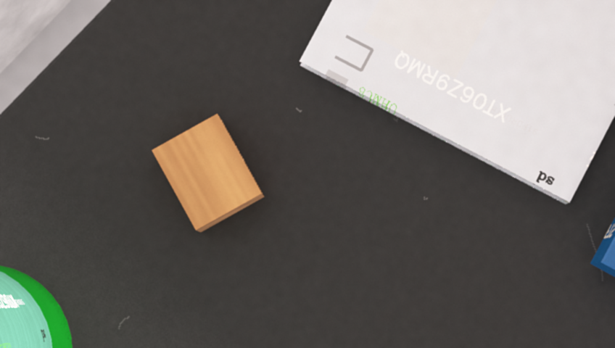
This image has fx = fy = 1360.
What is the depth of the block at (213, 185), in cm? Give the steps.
True size ≈ 3.9 cm
Opposite edges: (184, 132), (230, 214)
Size in pixels = √((230 - 184)² + (214 - 132)²) = 94 px
Distance from the camera = focal length · true size / size in pixels = 1360 · 3.9 / 94 = 56.4 cm
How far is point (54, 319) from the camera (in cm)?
55.7
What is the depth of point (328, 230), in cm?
58.0
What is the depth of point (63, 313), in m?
0.58
